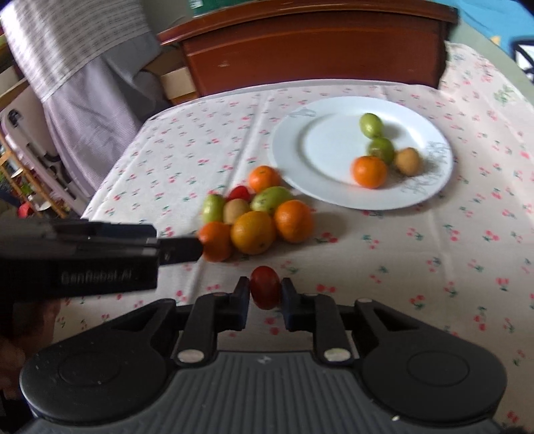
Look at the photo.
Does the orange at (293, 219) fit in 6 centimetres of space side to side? Yes.
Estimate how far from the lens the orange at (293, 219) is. 18.2 centimetres.
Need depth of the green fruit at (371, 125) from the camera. 23.7 centimetres.
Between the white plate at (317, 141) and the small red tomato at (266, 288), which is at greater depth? The white plate.
